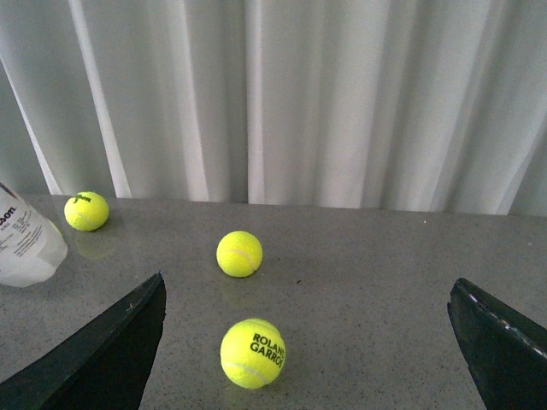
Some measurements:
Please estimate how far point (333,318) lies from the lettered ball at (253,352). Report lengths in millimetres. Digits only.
156
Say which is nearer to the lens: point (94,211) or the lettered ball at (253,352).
lettered ball at (253,352)
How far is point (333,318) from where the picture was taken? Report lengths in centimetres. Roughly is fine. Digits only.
44
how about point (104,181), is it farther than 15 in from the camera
Yes
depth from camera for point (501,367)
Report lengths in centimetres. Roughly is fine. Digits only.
8
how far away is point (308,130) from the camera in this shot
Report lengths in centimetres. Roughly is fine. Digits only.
64
